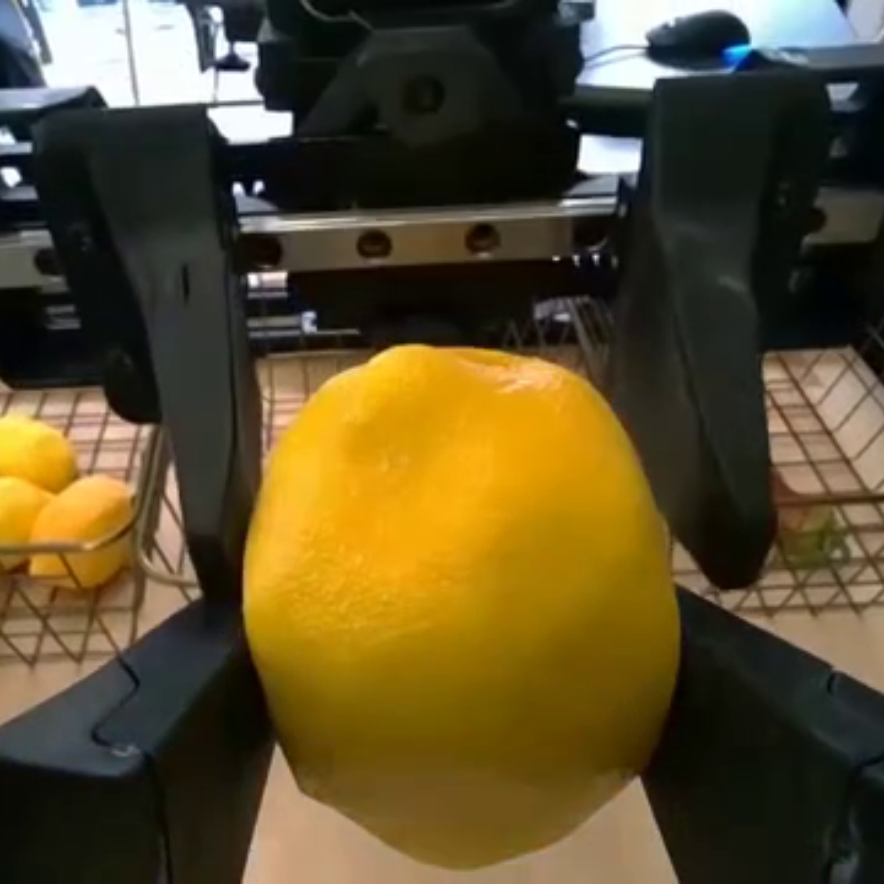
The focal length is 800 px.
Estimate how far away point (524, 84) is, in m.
0.142
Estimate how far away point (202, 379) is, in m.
0.104
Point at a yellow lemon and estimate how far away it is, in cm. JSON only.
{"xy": [465, 622], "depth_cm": 7.4}
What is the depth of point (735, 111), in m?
0.120
